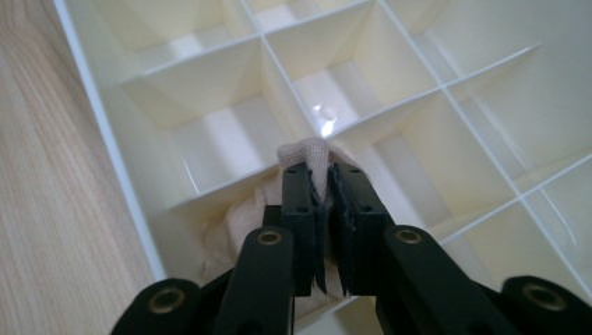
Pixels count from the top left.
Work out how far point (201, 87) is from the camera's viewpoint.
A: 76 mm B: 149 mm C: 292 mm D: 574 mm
B
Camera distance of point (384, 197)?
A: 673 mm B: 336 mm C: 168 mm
C
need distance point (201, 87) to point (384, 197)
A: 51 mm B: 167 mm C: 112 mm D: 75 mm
C
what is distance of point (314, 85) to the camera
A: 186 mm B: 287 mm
A
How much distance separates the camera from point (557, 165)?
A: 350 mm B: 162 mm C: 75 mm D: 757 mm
B
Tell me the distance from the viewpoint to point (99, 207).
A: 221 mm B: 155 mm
B
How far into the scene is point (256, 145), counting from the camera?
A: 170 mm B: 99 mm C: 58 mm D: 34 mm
A
